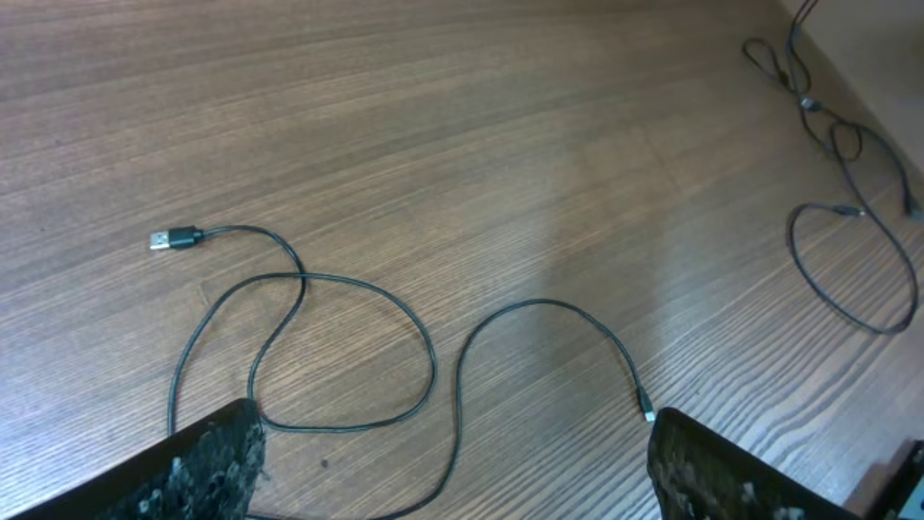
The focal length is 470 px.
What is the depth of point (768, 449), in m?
0.436
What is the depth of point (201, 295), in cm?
32.9
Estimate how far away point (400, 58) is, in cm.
46.8
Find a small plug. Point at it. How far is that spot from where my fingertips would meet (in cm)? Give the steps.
Where the fingertips would meet: pixel (458, 426), depth ≈ 9.5 cm
Small plug: pixel (178, 239), depth ≈ 33.0 cm
Ahead = object depth − fingertip depth = 33.0 − 9.5 = 23.5 cm
Right of the fingertips ≈ -20.1 cm
Down from the fingertips ≈ -4.9 cm
Distance = √(ahead² + right² + down²) = √(23.5² + (-20.1)² + (-4.9)²) = 31.3 cm
